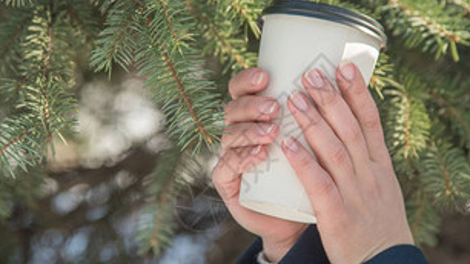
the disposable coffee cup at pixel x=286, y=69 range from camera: 748 mm
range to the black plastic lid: 722 mm
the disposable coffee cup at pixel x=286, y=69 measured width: 83 mm
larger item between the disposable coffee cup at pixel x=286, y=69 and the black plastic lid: the disposable coffee cup
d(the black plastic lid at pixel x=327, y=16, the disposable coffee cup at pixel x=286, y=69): 54 mm
